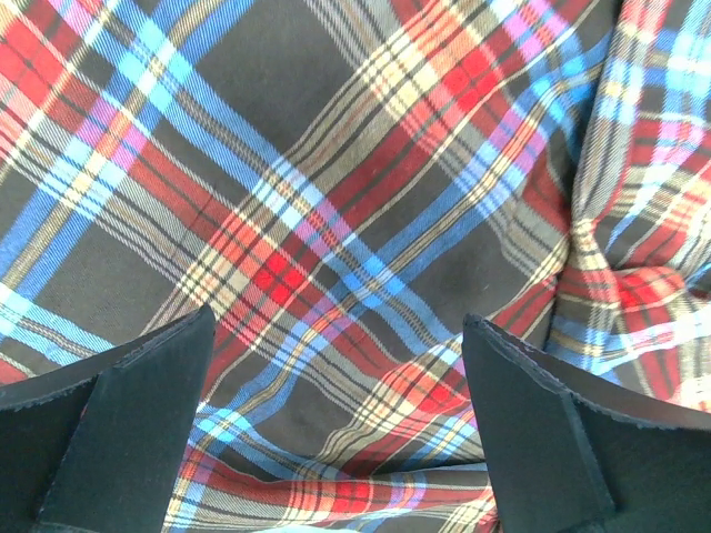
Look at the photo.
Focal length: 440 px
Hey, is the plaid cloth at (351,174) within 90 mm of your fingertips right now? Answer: yes
